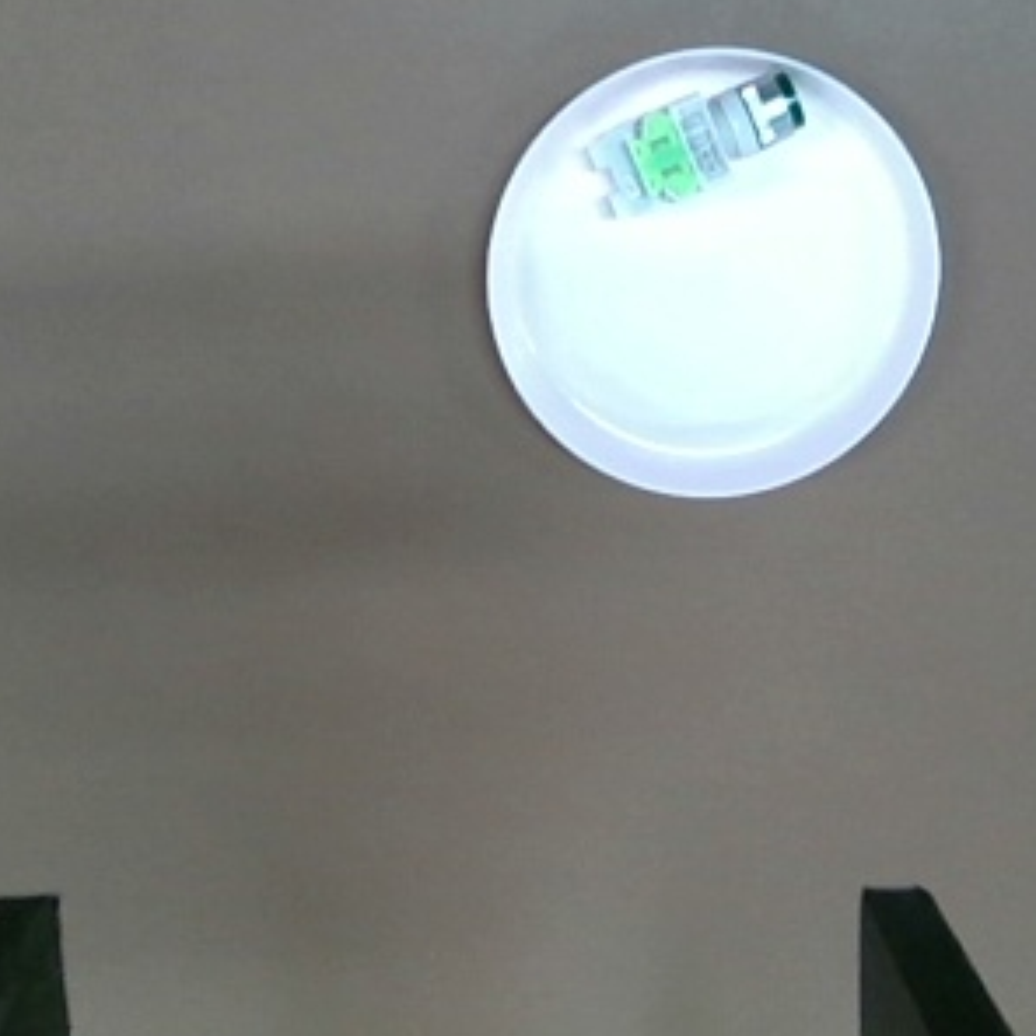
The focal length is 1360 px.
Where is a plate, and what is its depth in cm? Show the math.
Pixel: (719, 341)
Opposite edges: (488, 273), (939, 273)
Size in pixels = 939 - 488 = 451 px
True size ~ 18.5 cm
Depth = focal length * true size / size in pixels = 1360 * 18.5 / 451 = 55.8 cm
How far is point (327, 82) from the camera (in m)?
0.551
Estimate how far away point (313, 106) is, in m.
0.553
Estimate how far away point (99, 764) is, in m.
0.628
